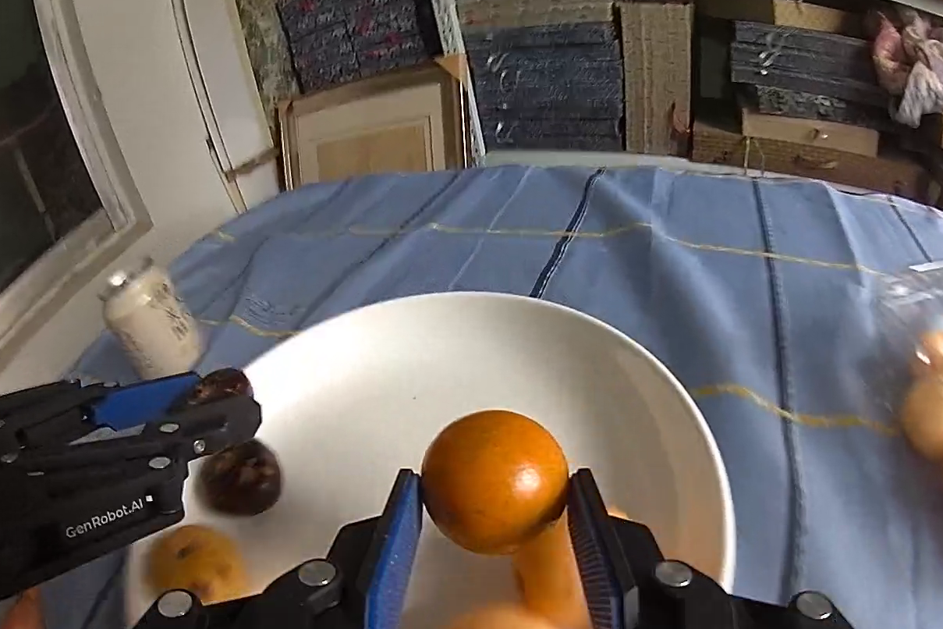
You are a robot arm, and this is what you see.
**To grasp the orange fruit at pixel (493,472), what opening width is needed?**
Around 4 cm, I'd say.

**Estimate the camera's range to the white plate at pixel (354,398).**
Roughly 25 cm from the viewpoint.

**Tell me the distance from the viewpoint to the orange fruit at pixel (493,472).**
About 11 cm from the camera.

